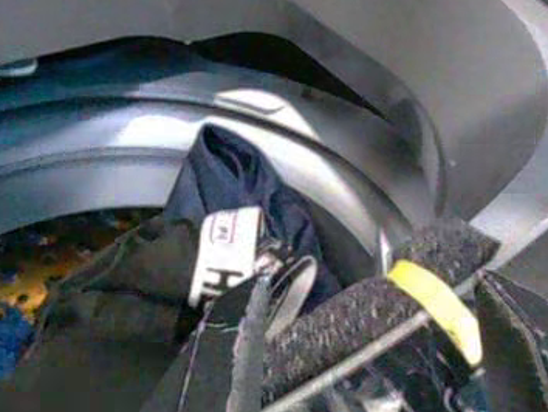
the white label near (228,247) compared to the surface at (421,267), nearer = surface at (421,267)
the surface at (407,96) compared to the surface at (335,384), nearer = surface at (335,384)
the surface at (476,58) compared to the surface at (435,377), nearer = surface at (435,377)
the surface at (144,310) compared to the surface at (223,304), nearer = surface at (223,304)
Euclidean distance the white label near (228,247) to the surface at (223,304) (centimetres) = 25
